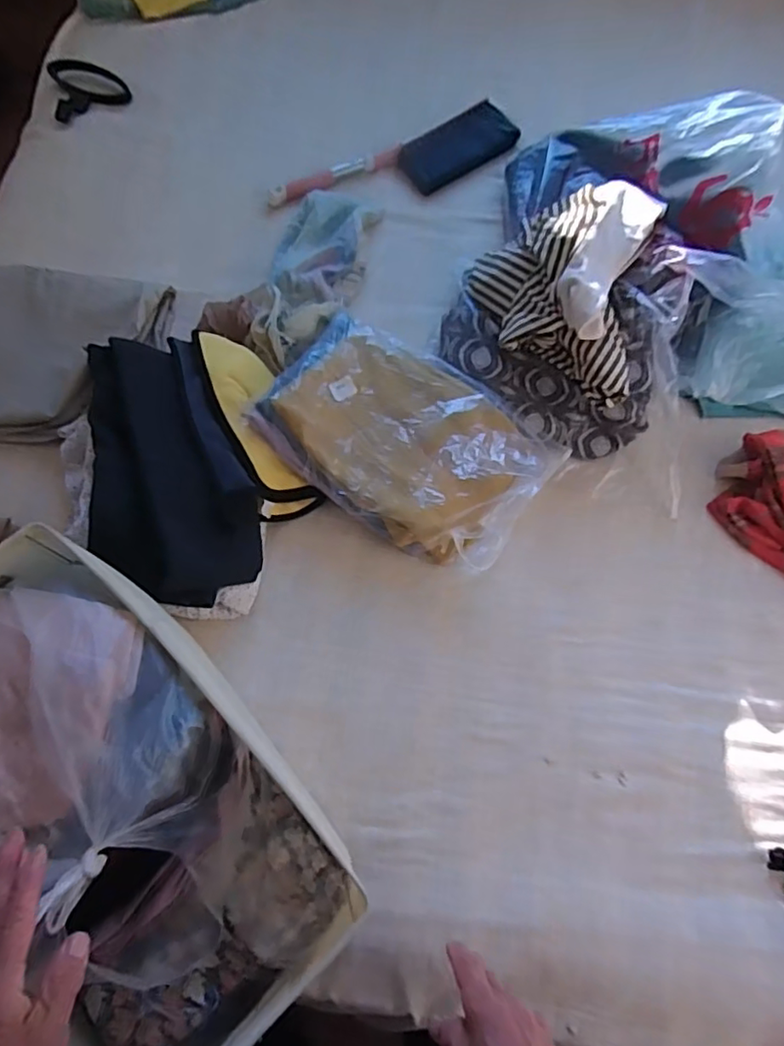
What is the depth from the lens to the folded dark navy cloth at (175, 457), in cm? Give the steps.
Edges: (175, 339), (175, 604)
Real span across the line of sight ≈ 32.1 cm
Span in the image = 604 - 339 = 265 px
Focal length ≈ 590 px
Distance = focal length · real span / span in the image = 590 · 32.1 / 265 = 71.5 cm
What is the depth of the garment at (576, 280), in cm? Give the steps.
Edges: (629, 183), (586, 398)
Real span across the line of sight ≈ 28.3 cm
Span in the image = √((629 - 586)² + (398 - 183)²) = 219 px
Distance = focal length · real span / span in the image = 590 · 28.3 / 219 = 76.2 cm
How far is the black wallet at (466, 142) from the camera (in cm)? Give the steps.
Edges: (403, 177), (509, 118)
Real span across the line of sight ≈ 19.2 cm
Span in the image = √((509 - 403)² + (177 - 118)²) = 121 px
Distance = focal length · real span / span in the image = 590 · 19.2 / 121 = 93.6 cm
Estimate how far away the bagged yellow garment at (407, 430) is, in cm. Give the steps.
Edges: (276, 378), (503, 544)
Real span across the line of sight ≈ 36.5 cm
Span in the image = √((503 - 276)² + (544 - 378)²) = 281 px
Distance = focal length · real span / span in the image = 590 · 36.5 / 281 = 76.6 cm
